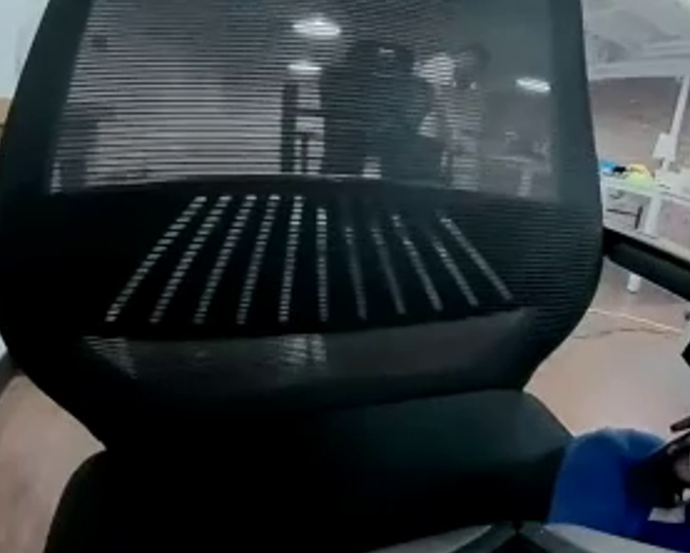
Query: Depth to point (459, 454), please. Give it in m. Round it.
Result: about 0.31 m
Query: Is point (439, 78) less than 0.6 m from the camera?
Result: yep
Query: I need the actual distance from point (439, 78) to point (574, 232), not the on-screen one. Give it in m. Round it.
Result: about 0.18 m
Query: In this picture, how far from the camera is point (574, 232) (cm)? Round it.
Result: about 29 cm
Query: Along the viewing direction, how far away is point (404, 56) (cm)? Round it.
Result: about 30 cm
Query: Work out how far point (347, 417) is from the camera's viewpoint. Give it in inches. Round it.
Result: about 14 in
